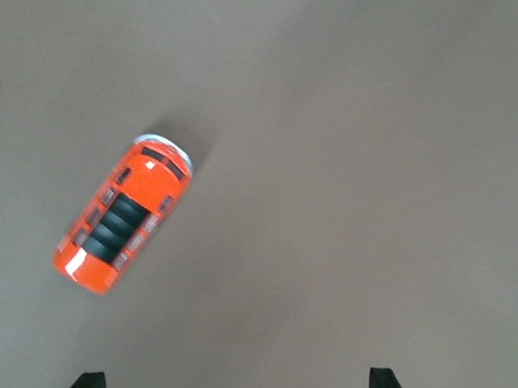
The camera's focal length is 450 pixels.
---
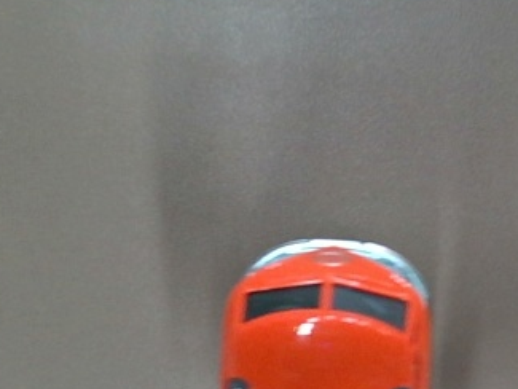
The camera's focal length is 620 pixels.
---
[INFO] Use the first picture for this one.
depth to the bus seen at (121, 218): 315 millimetres
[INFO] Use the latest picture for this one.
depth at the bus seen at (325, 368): 127 millimetres
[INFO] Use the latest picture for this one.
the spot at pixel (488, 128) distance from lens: 164 millimetres
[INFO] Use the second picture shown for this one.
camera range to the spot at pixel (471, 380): 165 millimetres
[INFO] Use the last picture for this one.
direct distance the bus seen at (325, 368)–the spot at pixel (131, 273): 74 millimetres
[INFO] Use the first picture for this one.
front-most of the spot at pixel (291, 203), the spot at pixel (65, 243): The spot at pixel (65, 243)
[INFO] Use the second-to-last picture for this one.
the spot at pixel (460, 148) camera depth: 404 millimetres
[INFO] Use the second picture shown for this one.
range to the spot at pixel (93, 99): 182 millimetres
